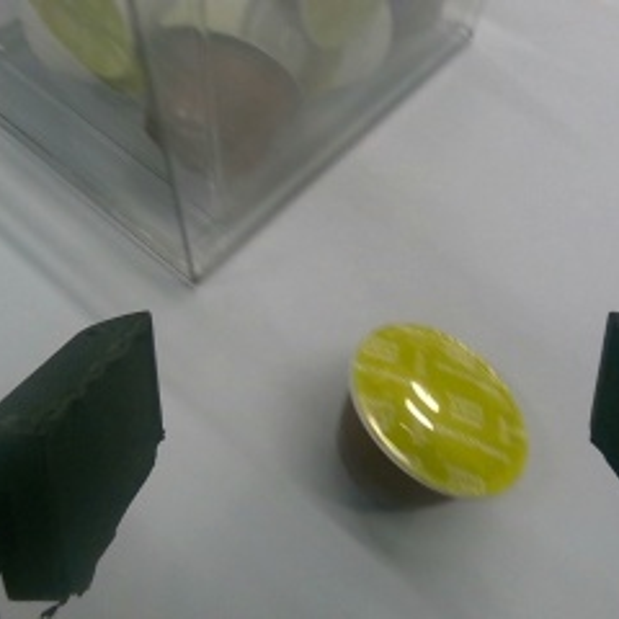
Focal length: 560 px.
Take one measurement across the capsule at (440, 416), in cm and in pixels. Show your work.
Actual size ≈ 5.4 cm
Edge pixels: (344, 416), (522, 416)
Apparent size = 522 − 344 = 178 px
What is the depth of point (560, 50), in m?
0.274
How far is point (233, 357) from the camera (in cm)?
18.5
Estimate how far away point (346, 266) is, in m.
0.206
